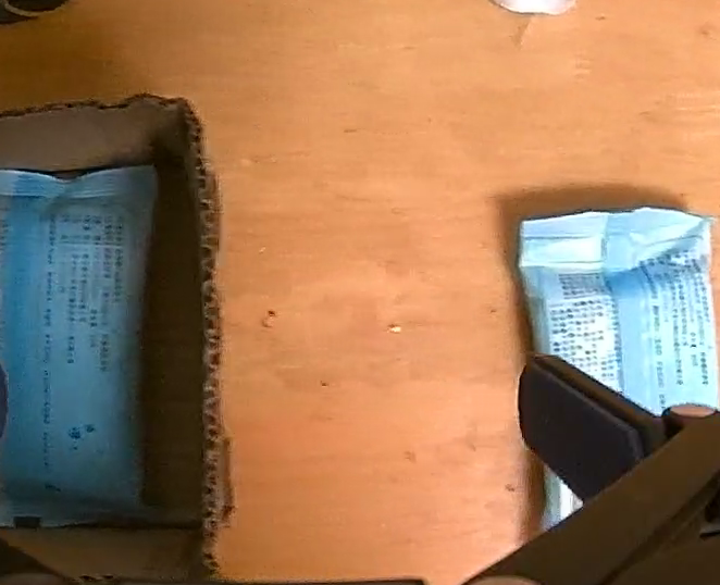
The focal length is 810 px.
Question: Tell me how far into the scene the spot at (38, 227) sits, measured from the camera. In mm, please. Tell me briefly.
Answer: From where the picture was taken, the spot at (38, 227) is about 249 mm away.

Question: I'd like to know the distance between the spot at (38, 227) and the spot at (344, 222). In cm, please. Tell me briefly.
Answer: The distance from the spot at (38, 227) to the spot at (344, 222) is 11 cm.

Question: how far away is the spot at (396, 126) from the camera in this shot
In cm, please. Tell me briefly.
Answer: The spot at (396, 126) has a depth from the camera of 29 cm.

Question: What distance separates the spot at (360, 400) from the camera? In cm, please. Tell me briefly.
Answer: The camera is separated from the spot at (360, 400) by 28 cm.

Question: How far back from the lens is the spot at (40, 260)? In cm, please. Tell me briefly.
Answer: The spot at (40, 260) lies at roughly 25 cm from the camera.

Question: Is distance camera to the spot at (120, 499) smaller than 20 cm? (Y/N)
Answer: N

